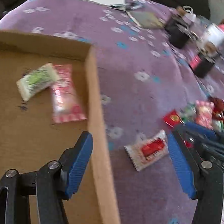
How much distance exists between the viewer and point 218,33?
368mm

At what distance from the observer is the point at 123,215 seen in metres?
0.163

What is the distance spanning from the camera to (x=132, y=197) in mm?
179

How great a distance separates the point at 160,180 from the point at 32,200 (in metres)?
0.171

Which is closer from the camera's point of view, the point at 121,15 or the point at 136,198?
the point at 136,198

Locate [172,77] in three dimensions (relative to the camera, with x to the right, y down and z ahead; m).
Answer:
(0.131, -0.073, 0.310)

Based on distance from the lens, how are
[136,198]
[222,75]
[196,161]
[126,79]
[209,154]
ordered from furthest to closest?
[222,75] > [126,79] > [136,198] > [209,154] > [196,161]

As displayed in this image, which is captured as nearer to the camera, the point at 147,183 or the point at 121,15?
the point at 147,183

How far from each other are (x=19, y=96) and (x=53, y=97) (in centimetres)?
4.9

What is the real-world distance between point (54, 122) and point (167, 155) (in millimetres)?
171

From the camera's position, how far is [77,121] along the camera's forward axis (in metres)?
0.198

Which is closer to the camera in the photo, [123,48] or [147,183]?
[147,183]

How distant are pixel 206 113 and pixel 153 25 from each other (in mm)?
298

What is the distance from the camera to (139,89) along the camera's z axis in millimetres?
266

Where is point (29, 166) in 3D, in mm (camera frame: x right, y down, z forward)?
(-94, 64, 152)

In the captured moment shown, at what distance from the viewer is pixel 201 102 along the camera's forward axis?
29.3 cm

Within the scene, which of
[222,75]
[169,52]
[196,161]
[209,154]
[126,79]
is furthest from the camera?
[222,75]

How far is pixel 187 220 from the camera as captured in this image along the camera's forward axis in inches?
6.96

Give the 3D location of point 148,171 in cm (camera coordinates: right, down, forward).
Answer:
(4.8, 8.5, 20.2)

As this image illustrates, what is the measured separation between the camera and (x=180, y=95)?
11.57 inches

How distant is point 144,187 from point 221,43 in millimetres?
482

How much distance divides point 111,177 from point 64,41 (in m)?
0.197

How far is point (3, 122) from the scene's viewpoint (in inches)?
6.28
